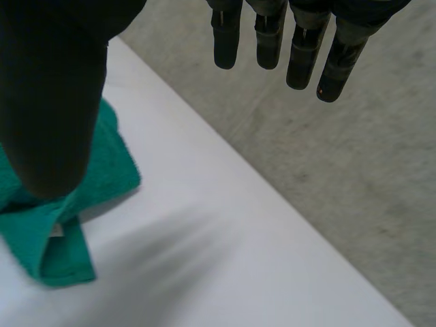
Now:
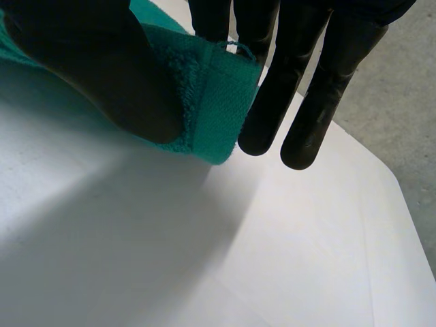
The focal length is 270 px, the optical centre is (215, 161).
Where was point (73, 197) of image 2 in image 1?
out of view
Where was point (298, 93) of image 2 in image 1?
[331, 246]
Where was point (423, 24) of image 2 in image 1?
out of view
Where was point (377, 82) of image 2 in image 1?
[414, 253]
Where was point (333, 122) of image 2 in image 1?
[367, 282]
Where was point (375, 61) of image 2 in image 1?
[411, 233]
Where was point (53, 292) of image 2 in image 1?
out of view
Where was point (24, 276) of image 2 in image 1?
out of view
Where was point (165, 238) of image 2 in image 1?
out of view
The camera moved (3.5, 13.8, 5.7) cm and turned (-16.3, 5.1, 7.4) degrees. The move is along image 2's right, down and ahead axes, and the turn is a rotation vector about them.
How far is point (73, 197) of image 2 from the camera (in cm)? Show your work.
Match in image 1: out of view, so can't triangulate
Depth by eye ~ 13.5 cm
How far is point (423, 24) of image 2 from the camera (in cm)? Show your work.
Match in image 1: out of view, so can't triangulate
Depth by eye ~ 48.9 cm
